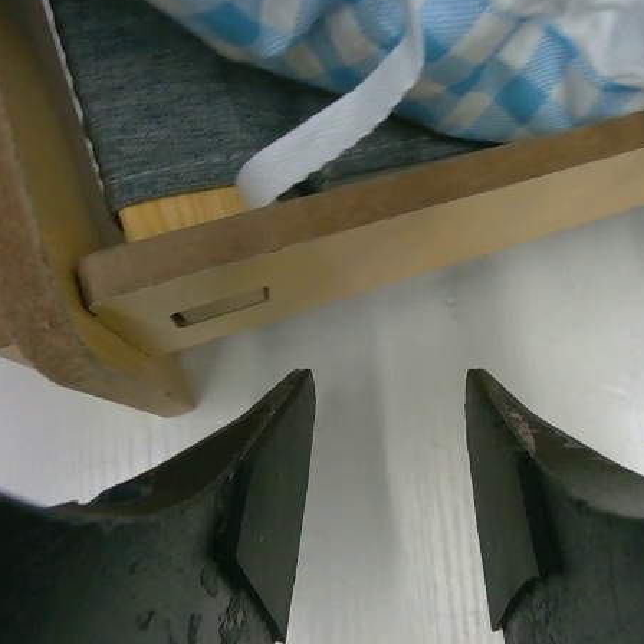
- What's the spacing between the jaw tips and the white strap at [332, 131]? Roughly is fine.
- Roughly 0.07 m
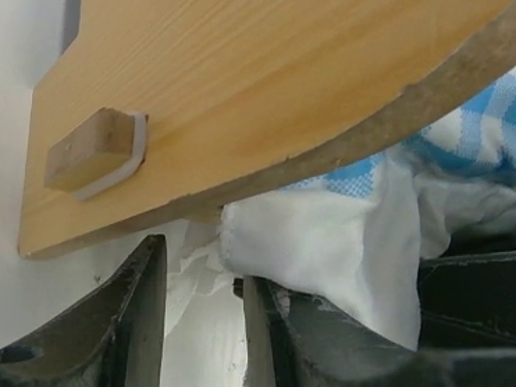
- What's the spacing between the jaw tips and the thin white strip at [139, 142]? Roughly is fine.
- Roughly 0.05 m
